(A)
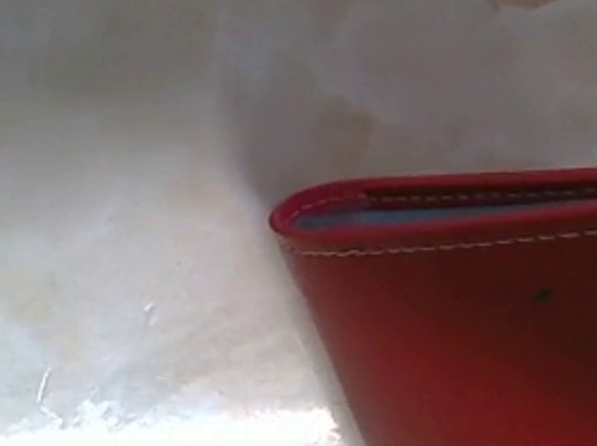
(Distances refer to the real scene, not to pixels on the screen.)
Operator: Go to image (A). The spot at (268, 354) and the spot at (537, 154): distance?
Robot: Measured point to point, the spot at (268, 354) and the spot at (537, 154) are 0.066 m apart.
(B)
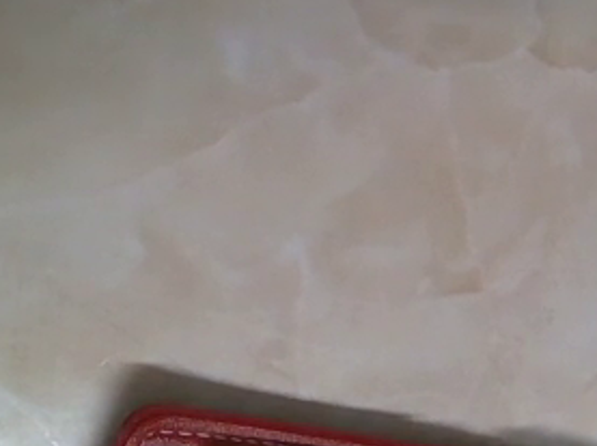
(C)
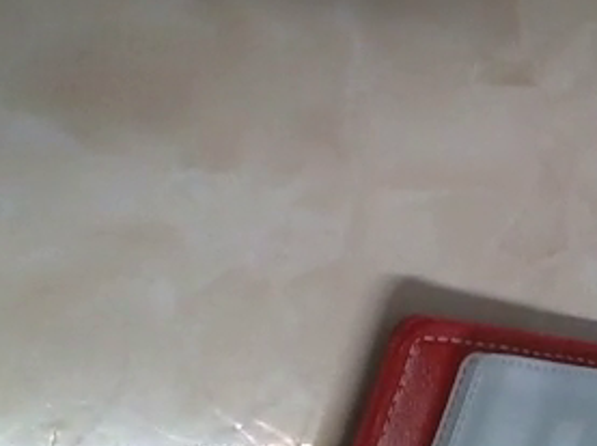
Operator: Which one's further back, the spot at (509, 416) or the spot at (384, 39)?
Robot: Checking the spot at (509, 416) against the spot at (384, 39), the farther from the camera turns out to be the spot at (509, 416).
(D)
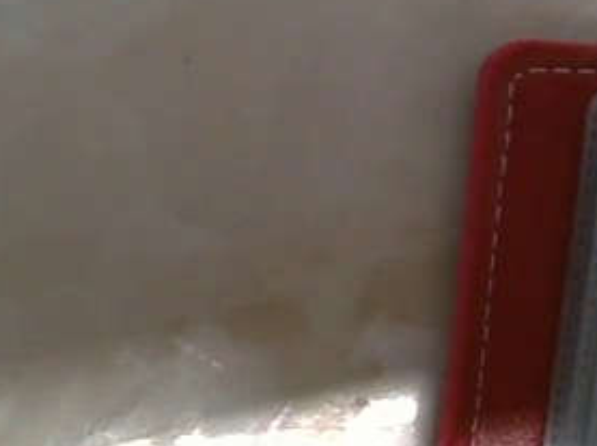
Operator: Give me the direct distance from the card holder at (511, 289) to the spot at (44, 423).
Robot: As the crow flies, the card holder at (511, 289) to the spot at (44, 423) is 0.057 m.
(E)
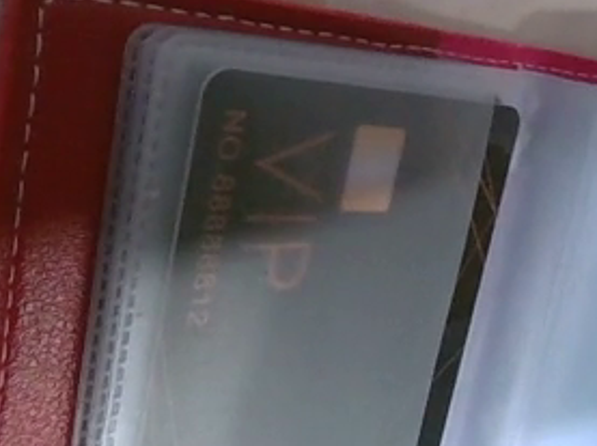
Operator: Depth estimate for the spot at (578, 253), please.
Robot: Relative to the camera, the spot at (578, 253) sits at a depth of 0.130 m.
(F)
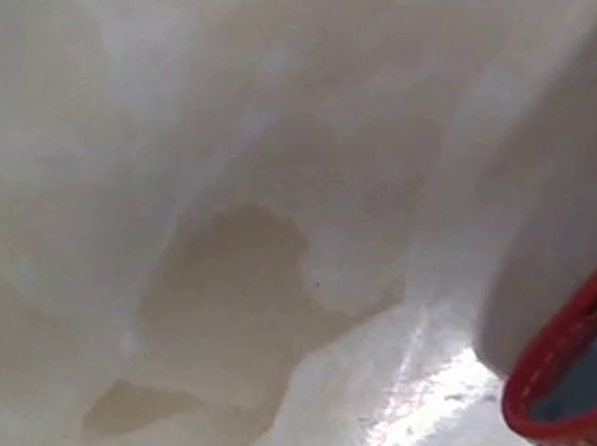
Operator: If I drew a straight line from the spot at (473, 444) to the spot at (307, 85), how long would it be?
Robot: The spot at (473, 444) and the spot at (307, 85) are 0.057 m apart.
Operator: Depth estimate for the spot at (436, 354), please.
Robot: The spot at (436, 354) has a depth from the camera of 0.117 m.
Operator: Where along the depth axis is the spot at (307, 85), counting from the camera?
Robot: As far as I can tell, the spot at (307, 85) is 0.104 m from the camera.
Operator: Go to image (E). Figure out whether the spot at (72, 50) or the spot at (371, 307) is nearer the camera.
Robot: Looking at the spot at (371, 307) and the spot at (72, 50), the camera sits closer to the spot at (72, 50).
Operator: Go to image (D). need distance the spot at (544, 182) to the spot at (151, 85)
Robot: Going straight from the spot at (544, 182) to the spot at (151, 85) covers 0.045 m.
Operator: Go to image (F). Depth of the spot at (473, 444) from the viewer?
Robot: The distance between the lens and the spot at (473, 444) is 0.122 m.
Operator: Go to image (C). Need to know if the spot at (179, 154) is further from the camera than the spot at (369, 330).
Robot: no
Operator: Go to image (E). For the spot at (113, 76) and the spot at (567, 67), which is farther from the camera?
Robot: Of the two, the spot at (113, 76) and the spot at (567, 67), the farther is the spot at (567, 67).
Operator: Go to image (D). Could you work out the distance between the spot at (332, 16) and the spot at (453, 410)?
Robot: The real-world distance between the spot at (332, 16) and the spot at (453, 410) is approximately 0.050 m.
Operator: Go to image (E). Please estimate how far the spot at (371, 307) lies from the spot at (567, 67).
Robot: The segment joining the spot at (371, 307) and the spot at (567, 67) has a length of 0.050 m.
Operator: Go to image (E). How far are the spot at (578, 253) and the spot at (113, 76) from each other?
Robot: The spot at (578, 253) and the spot at (113, 76) sit about 0.079 m from each other.
